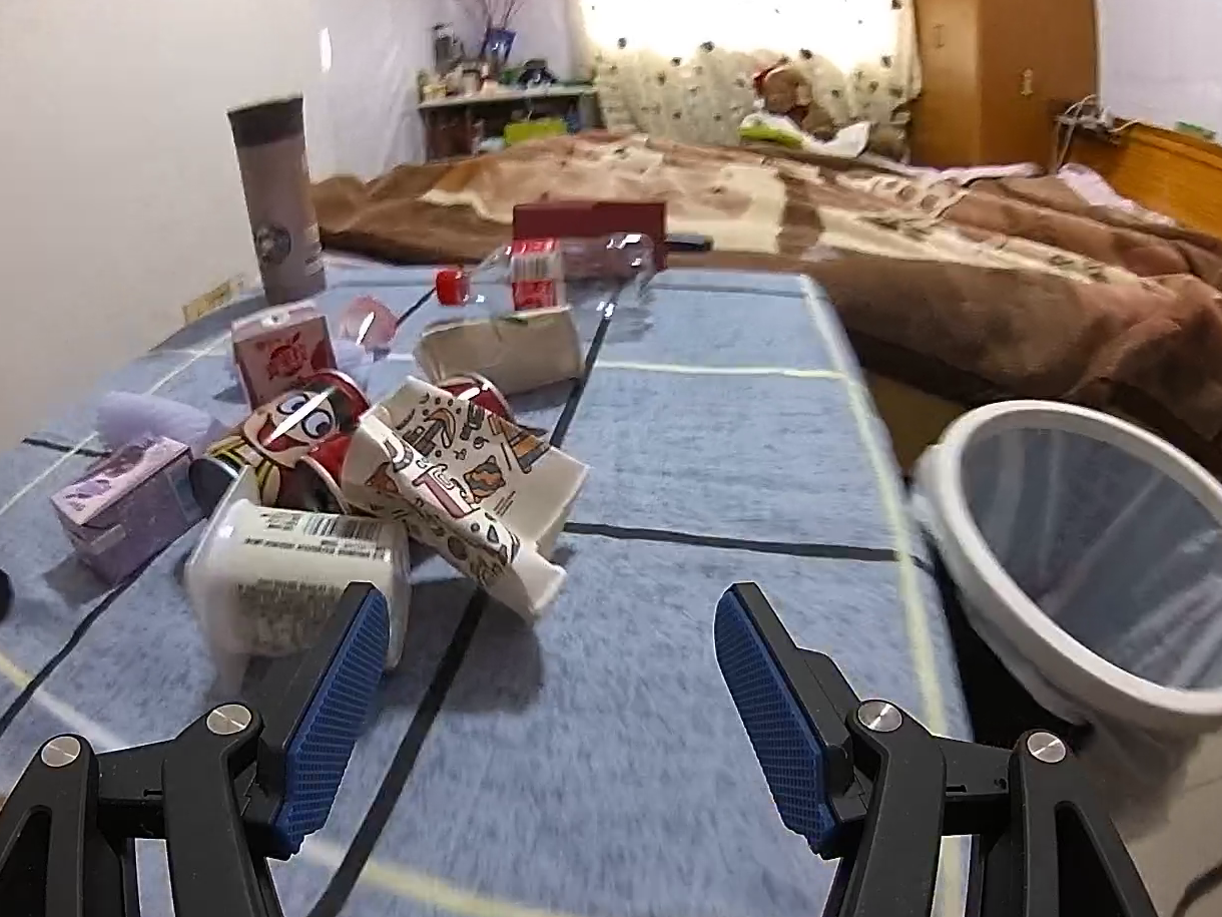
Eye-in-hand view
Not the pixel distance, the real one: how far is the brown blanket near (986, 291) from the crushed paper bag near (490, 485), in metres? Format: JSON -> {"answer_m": 0.702}
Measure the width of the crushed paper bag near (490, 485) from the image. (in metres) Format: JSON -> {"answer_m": 0.078}
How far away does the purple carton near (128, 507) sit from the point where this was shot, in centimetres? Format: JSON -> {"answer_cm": 22.9}
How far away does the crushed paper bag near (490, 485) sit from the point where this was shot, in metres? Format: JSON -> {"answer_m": 0.219}
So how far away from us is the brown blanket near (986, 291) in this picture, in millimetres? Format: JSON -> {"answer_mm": 596}
